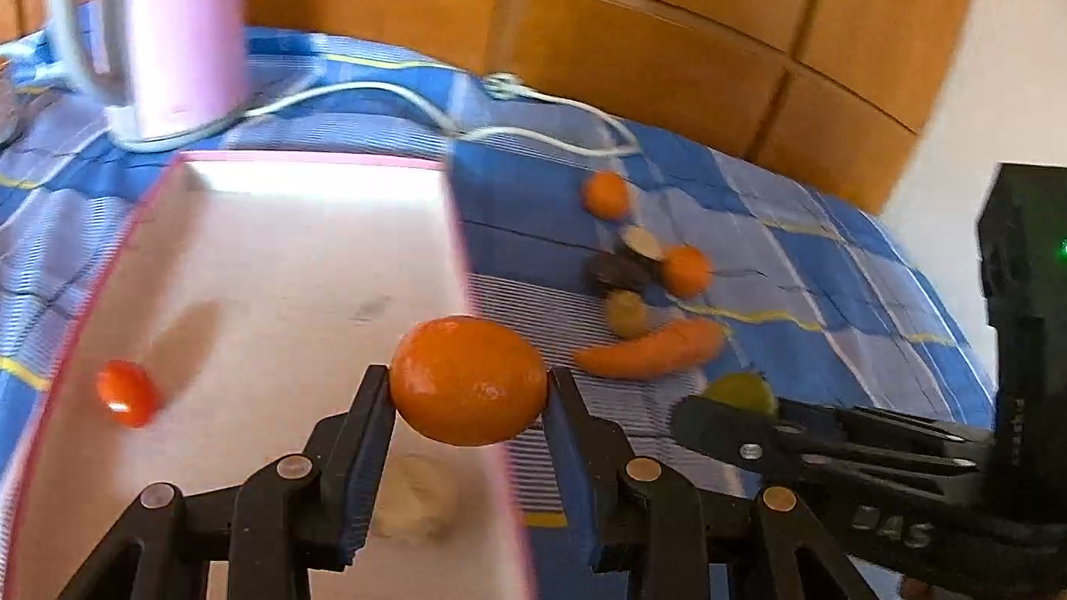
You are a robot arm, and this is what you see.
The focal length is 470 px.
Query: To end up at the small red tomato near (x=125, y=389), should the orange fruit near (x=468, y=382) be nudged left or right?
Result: left
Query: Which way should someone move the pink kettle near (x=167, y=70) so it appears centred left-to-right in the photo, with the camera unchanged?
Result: right
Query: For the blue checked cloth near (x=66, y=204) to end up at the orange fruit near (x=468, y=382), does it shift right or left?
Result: right
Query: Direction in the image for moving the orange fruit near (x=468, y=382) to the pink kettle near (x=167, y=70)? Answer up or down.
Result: up
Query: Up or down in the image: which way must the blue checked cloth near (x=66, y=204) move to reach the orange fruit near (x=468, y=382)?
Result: down
